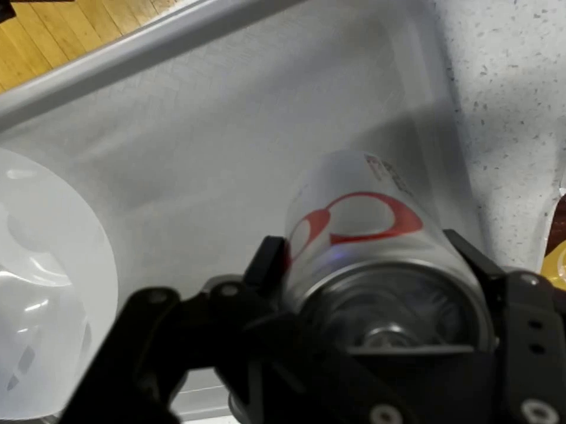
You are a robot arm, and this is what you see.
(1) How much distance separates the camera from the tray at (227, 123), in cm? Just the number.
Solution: 26.7
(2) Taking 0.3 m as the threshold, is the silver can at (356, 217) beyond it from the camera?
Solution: No.
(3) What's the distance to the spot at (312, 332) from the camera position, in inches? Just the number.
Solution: 3.6
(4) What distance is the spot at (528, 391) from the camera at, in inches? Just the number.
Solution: 2.9
